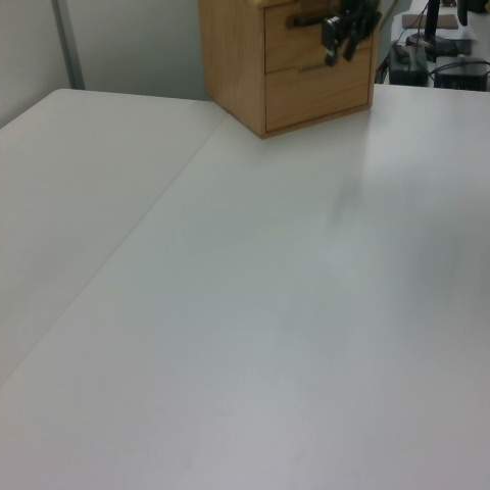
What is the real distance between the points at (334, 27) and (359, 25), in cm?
7.2
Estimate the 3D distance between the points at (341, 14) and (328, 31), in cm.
3.8
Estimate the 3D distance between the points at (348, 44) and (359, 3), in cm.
13.2
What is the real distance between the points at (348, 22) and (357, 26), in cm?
3.3
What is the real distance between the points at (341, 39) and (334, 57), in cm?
4.4
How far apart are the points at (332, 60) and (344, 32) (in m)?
0.065
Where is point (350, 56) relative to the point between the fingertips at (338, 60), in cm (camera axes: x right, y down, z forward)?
2.5, -0.8, 0.0
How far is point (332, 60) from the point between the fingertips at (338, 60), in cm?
3.4
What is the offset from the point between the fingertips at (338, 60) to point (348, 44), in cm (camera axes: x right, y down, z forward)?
2.0, -3.1, -0.7
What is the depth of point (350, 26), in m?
1.194
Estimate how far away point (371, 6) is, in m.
1.156
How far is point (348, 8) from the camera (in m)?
1.163
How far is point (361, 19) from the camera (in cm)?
120.3
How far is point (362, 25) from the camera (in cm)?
121.1
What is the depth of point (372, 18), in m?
1.235
